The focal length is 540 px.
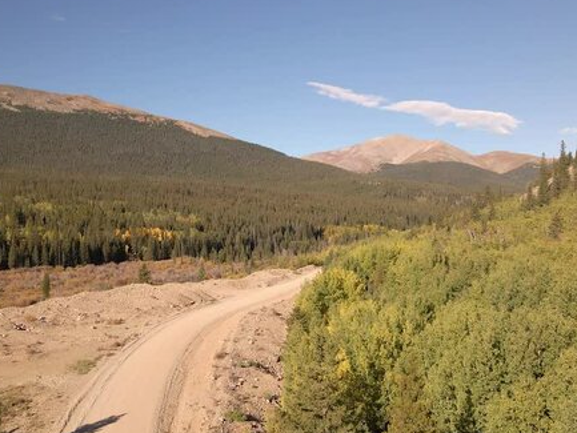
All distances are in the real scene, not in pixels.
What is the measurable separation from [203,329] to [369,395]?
909 inches

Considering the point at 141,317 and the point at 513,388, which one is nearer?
the point at 513,388

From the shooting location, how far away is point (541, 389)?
23267 millimetres

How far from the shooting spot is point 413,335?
1266 inches

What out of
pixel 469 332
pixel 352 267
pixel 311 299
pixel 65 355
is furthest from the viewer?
pixel 352 267

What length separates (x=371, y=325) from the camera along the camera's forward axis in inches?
1276

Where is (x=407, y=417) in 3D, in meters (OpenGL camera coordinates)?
(3.98, -6.79, -18.28)

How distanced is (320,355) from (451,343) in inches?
341

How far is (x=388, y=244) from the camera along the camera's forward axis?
199 ft

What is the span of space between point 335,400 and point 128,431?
41.2 ft

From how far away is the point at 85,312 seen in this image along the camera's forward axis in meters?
51.0

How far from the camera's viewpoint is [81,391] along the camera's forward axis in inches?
1236

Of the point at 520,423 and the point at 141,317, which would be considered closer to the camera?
the point at 520,423

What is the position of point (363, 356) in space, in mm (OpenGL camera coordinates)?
(4072, -7702, -29674)

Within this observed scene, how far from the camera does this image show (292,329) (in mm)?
39497

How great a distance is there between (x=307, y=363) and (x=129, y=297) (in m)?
40.5

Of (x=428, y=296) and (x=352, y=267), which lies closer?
(x=428, y=296)

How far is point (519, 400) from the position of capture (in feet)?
75.7

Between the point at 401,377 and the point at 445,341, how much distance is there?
10.2 meters

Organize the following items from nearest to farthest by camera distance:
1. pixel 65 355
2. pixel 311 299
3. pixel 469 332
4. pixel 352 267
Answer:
pixel 469 332 → pixel 65 355 → pixel 311 299 → pixel 352 267

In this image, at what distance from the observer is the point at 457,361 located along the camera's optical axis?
1054 inches

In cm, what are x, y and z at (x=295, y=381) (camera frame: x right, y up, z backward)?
(27, -724, -2345)

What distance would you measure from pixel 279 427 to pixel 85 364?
19520 mm
